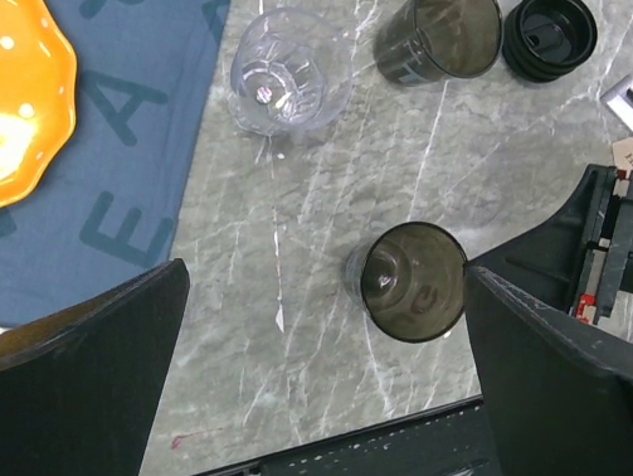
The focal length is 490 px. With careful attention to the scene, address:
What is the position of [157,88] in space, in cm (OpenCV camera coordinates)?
(-12.2, -11.6, 38.2)

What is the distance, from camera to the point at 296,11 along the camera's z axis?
423 mm

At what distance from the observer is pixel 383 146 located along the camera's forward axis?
0.463 metres

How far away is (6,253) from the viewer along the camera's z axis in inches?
13.78

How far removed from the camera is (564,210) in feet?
1.014

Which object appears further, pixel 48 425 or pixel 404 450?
pixel 404 450

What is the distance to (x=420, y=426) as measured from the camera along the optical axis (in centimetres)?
49.0

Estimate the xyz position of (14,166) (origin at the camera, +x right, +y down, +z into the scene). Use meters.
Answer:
(-0.205, -0.049, 0.341)

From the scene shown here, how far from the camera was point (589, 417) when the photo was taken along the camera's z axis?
0.072 m

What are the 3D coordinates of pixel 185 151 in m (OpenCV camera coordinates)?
(-0.103, -0.069, 0.393)

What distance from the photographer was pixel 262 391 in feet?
1.407

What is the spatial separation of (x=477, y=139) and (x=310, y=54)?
199 millimetres

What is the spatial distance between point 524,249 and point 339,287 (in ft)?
0.577

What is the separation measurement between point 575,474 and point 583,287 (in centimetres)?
25.3

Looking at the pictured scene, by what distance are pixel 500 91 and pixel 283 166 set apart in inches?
10.28

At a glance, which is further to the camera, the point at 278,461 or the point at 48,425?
the point at 278,461

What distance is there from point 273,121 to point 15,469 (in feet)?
1.200

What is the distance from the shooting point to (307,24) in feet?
1.407

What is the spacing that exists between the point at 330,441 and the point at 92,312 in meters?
0.397

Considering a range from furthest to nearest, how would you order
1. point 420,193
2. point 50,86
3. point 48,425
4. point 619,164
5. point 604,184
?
point 619,164 > point 420,193 > point 50,86 > point 604,184 > point 48,425

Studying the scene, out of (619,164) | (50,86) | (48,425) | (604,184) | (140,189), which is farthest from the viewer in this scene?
(619,164)

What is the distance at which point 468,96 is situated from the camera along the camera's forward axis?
499mm

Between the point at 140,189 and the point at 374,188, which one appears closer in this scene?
the point at 140,189
